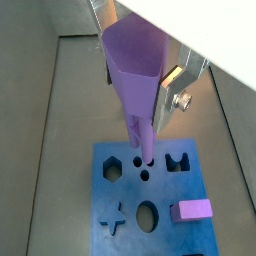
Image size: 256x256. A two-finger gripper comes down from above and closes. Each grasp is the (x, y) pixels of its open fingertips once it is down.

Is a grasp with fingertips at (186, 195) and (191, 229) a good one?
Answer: Yes

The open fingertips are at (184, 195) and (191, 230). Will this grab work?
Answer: Yes

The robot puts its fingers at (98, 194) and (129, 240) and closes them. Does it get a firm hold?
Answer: Yes

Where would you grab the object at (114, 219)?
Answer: [[94, 228], [127, 207]]

